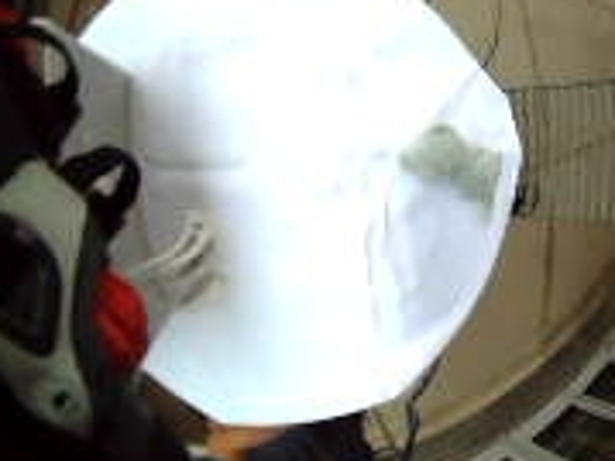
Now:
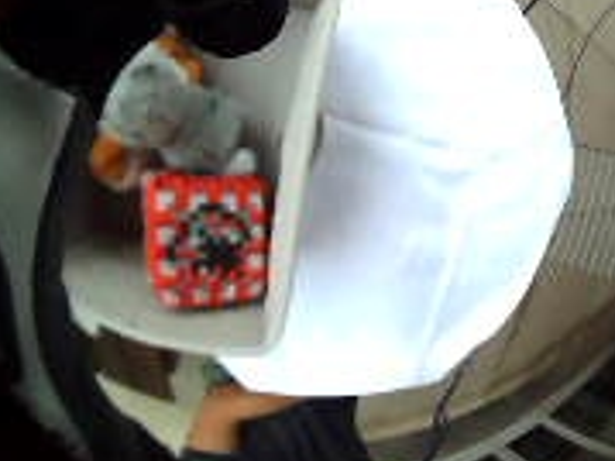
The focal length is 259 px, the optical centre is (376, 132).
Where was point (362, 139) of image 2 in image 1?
[206, 181]
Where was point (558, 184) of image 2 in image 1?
[497, 148]
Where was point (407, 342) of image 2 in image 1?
[349, 369]
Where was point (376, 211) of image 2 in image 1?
[247, 250]
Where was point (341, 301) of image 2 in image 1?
[253, 341]
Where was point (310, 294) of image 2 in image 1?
[221, 339]
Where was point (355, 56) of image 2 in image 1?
[176, 99]
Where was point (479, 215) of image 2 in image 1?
[383, 220]
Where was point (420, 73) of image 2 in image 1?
[250, 88]
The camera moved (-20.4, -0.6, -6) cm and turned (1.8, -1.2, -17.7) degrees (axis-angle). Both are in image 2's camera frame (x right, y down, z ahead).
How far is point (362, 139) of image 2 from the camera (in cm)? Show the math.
Same point in image 1: (206, 181)
Lens distortion: too large to triangulate
Depth by eye ~ 35.7 cm
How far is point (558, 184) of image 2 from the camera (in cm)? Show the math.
Same point in image 1: (497, 148)
Lens distortion: too large to triangulate
Depth by eye ~ 51.5 cm
